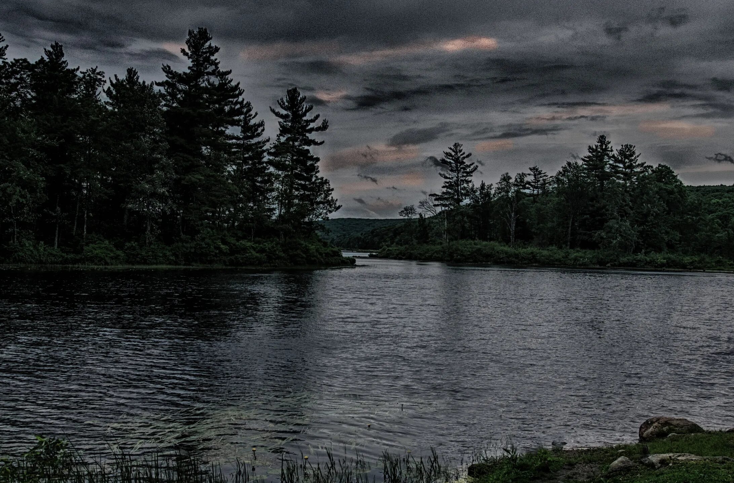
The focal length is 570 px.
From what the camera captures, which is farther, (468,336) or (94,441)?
(468,336)

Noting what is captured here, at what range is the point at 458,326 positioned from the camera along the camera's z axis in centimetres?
3638

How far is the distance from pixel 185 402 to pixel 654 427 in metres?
13.4

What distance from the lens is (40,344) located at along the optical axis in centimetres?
2542

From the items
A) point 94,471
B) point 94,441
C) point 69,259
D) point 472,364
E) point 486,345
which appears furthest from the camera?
point 69,259

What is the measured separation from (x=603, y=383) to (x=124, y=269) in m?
62.6

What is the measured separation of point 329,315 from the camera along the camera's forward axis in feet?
127

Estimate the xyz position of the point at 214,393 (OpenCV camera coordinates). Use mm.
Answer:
(-5055, 5067, 18833)

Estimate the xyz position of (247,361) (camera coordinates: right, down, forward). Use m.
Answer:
(-5.05, 5.11, 24.13)

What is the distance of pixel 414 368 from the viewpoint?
925 inches

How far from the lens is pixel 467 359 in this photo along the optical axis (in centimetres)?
2585

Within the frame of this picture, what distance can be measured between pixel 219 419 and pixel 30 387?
7.35m

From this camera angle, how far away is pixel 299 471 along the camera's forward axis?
40.4 ft

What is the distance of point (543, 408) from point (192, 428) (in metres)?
10.7

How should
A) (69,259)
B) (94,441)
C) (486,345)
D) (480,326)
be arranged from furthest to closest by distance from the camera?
(69,259) → (480,326) → (486,345) → (94,441)

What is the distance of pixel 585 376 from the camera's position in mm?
22475

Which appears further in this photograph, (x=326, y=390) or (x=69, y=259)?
(x=69, y=259)

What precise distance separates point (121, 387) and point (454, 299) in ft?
126

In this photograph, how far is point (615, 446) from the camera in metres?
13.8

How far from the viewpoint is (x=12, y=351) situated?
23.8m

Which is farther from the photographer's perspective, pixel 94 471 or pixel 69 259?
pixel 69 259

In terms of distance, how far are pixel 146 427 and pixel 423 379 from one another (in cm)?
1041

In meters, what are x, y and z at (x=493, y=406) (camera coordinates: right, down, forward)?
(4.06, 5.30, 18.03)
